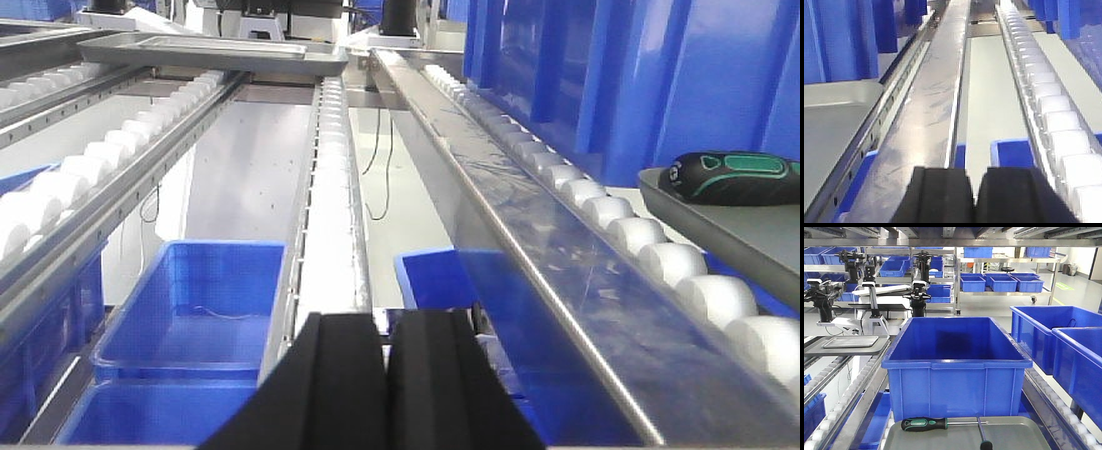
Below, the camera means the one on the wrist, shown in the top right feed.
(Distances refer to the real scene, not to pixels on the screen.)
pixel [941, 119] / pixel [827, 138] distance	8 cm
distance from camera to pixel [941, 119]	36 cm
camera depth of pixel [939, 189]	10 cm
